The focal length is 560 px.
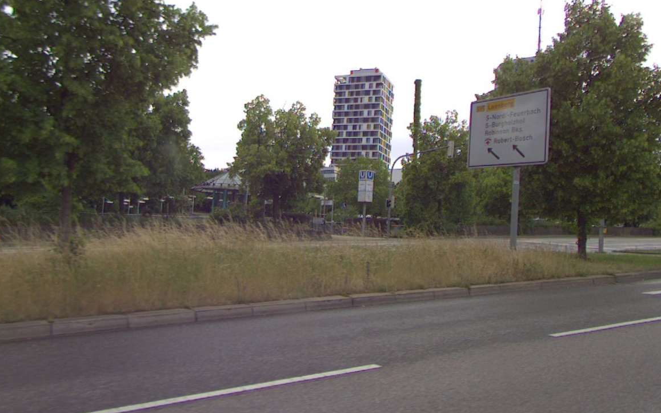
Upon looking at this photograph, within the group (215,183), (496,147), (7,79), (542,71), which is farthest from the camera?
(215,183)

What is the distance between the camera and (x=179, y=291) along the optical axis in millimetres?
8758

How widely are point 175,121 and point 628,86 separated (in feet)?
67.5

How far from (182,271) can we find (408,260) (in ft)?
15.9

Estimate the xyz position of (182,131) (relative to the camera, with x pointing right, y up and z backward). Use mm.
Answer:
(-8146, 3985, -30042)

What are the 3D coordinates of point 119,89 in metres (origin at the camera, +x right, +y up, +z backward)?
(-4.19, 2.23, -10.71)

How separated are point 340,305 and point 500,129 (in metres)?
8.05

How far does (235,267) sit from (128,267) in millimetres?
2106

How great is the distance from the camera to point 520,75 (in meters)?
19.6

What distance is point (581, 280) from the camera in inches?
556

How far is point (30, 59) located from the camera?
9234 millimetres

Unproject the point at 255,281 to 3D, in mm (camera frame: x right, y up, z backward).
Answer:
(-1317, -1255, -9640)

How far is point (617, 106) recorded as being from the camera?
19.1 metres

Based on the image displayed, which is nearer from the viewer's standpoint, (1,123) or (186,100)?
(1,123)

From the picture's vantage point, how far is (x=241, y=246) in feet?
38.3

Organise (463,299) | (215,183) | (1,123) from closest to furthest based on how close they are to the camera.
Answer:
(1,123)
(463,299)
(215,183)

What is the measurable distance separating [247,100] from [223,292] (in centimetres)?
2951

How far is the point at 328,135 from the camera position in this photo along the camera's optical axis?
37448 millimetres

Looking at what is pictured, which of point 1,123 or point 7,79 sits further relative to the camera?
point 1,123

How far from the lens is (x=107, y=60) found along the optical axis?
28.6 feet

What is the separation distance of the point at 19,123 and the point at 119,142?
5.84 feet

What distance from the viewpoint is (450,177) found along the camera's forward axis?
43074 mm

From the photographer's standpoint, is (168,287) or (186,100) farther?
(186,100)
